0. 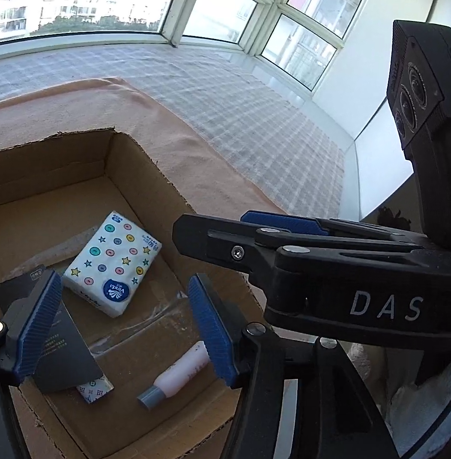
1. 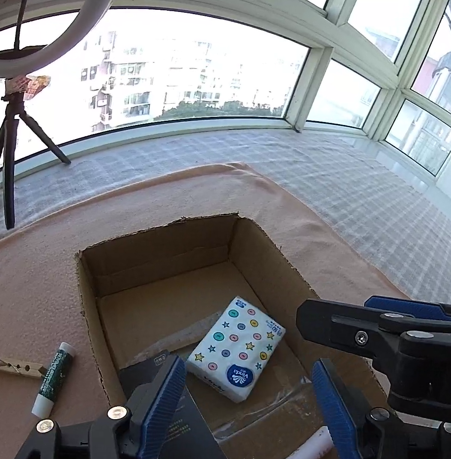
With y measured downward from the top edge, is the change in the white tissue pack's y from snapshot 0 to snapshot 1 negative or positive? positive
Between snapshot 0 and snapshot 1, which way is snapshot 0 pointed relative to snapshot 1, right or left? right
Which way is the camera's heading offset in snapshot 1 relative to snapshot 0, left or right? left
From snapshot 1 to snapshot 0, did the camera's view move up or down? down
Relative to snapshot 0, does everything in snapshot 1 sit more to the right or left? right
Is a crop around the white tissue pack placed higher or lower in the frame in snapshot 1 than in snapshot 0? lower
